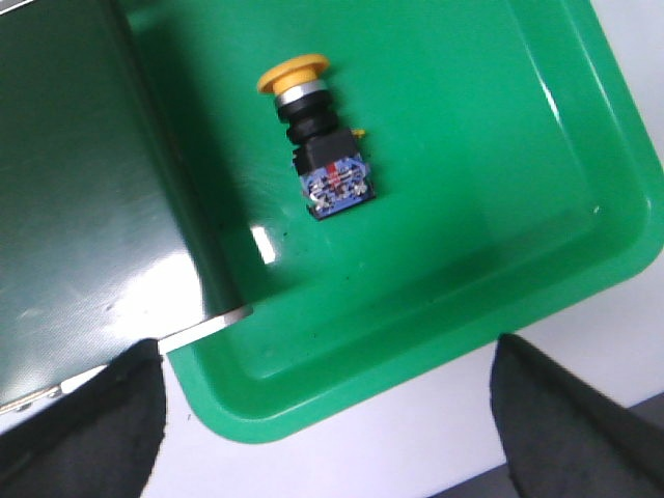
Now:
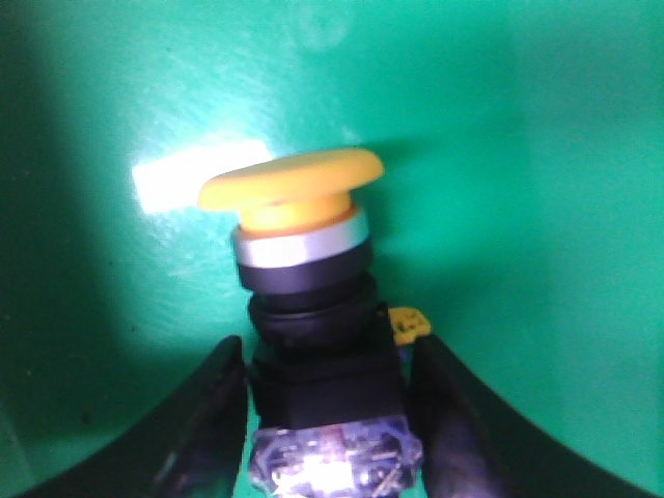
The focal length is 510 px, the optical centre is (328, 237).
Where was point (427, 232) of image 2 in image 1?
[366, 103]
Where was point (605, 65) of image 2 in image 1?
[425, 18]
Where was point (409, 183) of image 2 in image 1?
[352, 82]
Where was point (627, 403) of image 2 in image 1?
[477, 166]
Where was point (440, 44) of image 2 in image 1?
[353, 21]
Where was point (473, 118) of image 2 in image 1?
[374, 49]
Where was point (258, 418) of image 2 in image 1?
on the gripper
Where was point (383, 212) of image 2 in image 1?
[344, 97]
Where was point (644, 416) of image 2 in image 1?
[487, 171]
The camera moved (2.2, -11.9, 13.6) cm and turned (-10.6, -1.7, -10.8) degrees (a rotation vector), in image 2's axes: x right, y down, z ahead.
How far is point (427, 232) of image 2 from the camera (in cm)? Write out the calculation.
In image 1: (366, 103)
Lens distortion: small
Without the rotation = (366, 103) rotated by (10.6, 1.7, 10.8) degrees = (420, 8)
Parallax in y = 8 - 232 = -224 px
Pixels from centre = 8 - 237 = -229 px
Depth = (focal length * move down - pixels from centre * move ahead) / parallax = (510 * (-11.9) - (-229) * 13.6) / (-224) = (-6069 - (-3114.4)) / (-224) = -2954.6 / (-224) = 13.2 cm
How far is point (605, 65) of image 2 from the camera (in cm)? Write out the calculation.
In image 1: (425, 18)
Lens distortion: small
Without the rotation = (425, 18) rotated by (10.6, 1.7, 10.8) degrees = (505, -79)
Parallax in y = -79 - 65 = -144 px
Pixels from centre = -79 - 237 = -316 px
Depth = (focal length * move down - pixels from centre * move ahead) / parallax = (510 * (-11.9) - (-316) * 13.6) / (-144) = (-6069 - (-4297.6)) / (-144) = -1771.4 / (-144) = 12.3 cm
